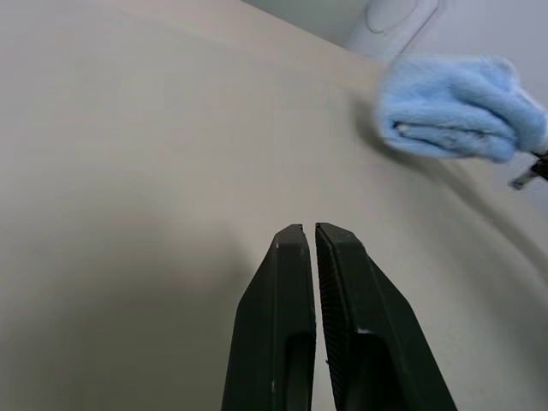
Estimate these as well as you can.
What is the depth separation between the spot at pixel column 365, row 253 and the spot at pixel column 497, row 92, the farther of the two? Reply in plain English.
206 mm farther.

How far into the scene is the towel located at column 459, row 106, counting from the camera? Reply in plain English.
Roughly 290 mm.

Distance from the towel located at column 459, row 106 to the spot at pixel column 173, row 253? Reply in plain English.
About 270 mm apart.

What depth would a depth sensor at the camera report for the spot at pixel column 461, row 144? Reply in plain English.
The depth is 302 mm.

